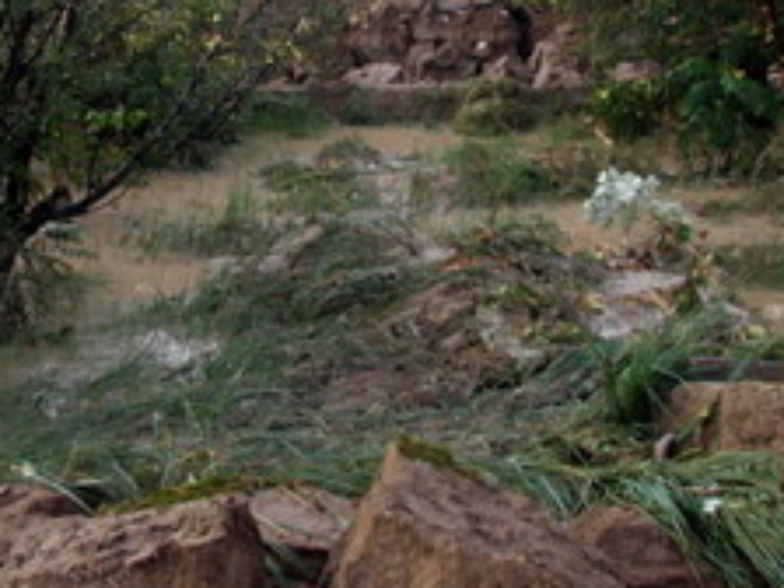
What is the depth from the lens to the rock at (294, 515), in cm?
370.7
